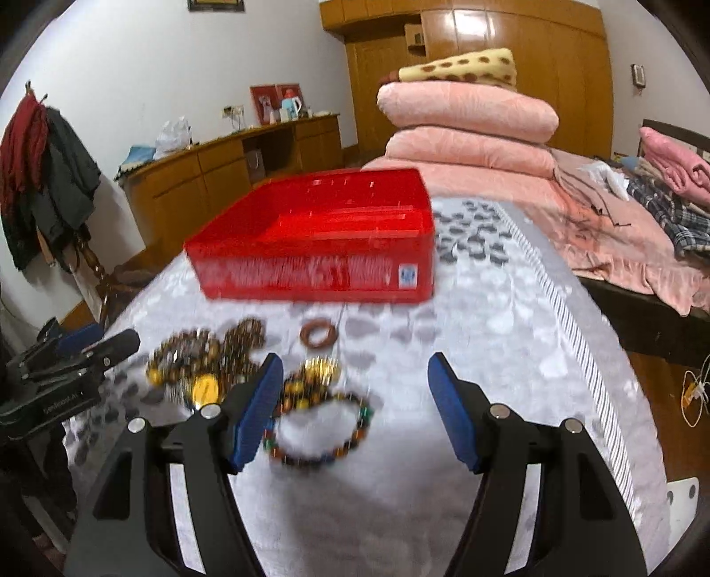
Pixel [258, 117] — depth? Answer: 2.07 m from the camera.
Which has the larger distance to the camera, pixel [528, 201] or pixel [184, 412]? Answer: Pixel [528, 201] is farther.
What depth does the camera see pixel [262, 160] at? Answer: It's 1.83 m away.
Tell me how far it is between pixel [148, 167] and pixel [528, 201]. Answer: They're about 1.70 m apart.
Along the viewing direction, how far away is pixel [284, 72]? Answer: Roughly 2.13 m from the viewpoint.
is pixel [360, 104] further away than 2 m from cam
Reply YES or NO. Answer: YES.
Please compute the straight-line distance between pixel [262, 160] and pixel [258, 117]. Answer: approx 0.71 m
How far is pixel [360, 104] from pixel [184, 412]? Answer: It comes to 4.23 m.
